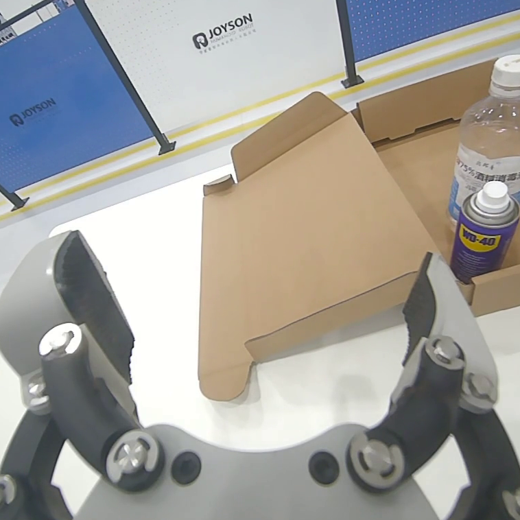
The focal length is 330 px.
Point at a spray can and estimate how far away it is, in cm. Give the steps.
Pixel: (488, 215)
Opposite edges: (457, 223), (509, 241)
Apparent span = √((509 − 457)² + (241 − 223)²) = 55 px
True span ≈ 4.3 cm
Depth = focal length × true span / apparent span = 330 × 4.3 / 55 = 25.8 cm
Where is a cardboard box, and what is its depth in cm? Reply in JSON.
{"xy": [317, 240], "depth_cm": 37.2}
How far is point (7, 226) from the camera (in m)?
2.599
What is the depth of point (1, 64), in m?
2.084
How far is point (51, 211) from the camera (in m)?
2.486
